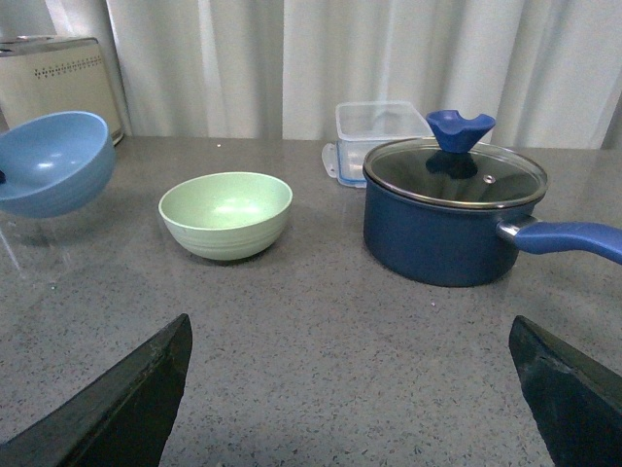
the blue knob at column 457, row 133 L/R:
Right.
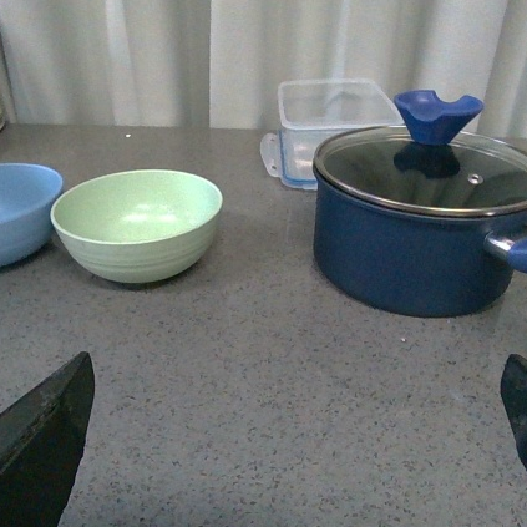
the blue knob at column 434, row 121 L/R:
Right.
